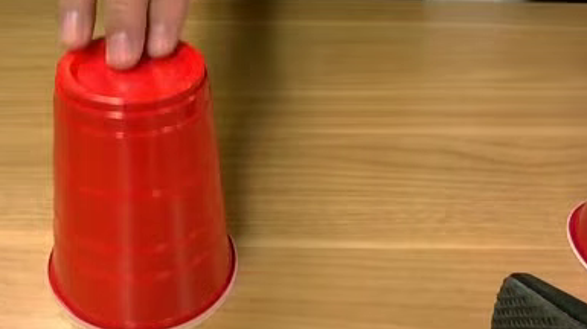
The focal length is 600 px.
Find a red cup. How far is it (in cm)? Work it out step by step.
Position in the image: (142, 261)
Opposite edges: (55, 186), (221, 192)
Span in pixels = sqrt((221 - 55)^2 + (192 - 186)^2) = 166 px
Actual span: about 7.1 cm
Distance = focal length * actual span / span in pixels = 600 * 7.1 / 166 = 25.7 cm
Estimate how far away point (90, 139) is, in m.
0.23
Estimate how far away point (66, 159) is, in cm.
24.0
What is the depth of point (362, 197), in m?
0.35
